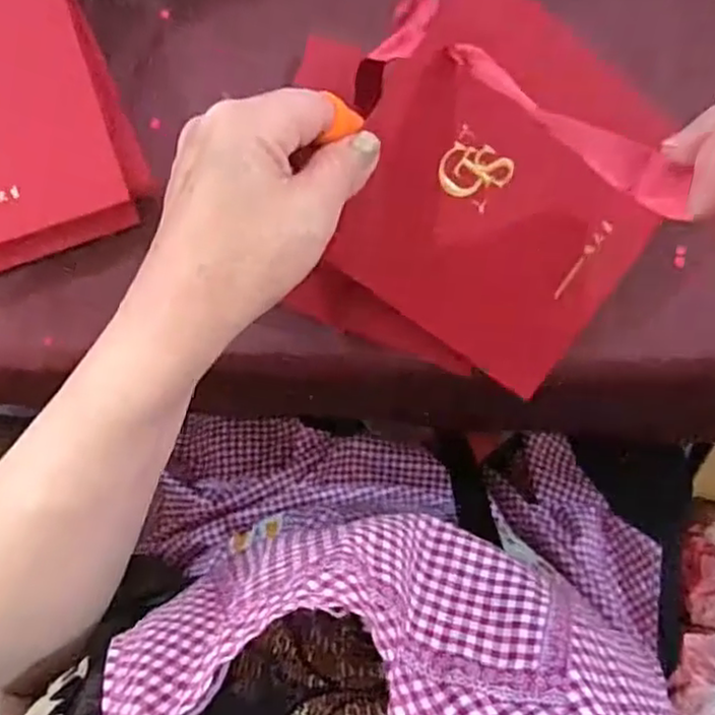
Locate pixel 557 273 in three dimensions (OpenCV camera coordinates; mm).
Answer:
(93, -39, 325)

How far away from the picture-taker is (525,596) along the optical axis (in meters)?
0.27

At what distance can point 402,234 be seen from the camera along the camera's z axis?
315 mm

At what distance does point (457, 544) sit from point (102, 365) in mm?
163

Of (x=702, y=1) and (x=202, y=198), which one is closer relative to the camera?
(x=202, y=198)

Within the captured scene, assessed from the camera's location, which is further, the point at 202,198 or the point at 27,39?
the point at 27,39

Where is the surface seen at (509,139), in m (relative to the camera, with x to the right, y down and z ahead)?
(0.067, -0.096, 0.309)

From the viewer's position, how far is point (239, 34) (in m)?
0.38

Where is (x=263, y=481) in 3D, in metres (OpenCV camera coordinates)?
(-0.070, 0.093, 0.523)

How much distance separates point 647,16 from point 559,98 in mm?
126

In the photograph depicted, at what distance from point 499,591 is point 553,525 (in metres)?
0.25

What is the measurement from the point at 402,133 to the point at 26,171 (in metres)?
0.19

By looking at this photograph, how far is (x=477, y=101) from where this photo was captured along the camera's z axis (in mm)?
303

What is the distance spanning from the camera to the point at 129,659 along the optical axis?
246 millimetres

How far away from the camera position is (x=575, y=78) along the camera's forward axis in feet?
0.99

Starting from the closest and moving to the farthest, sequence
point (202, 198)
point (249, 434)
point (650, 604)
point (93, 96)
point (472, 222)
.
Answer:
point (202, 198), point (472, 222), point (93, 96), point (650, 604), point (249, 434)

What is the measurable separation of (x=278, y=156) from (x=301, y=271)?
0.04 metres

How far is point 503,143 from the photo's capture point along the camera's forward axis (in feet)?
1.01

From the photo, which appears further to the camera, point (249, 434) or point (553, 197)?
point (249, 434)

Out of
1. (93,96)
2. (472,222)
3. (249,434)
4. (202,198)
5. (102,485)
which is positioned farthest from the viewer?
(249,434)

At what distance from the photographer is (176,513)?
1.675ft

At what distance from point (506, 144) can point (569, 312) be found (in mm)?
83

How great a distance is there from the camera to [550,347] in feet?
1.09
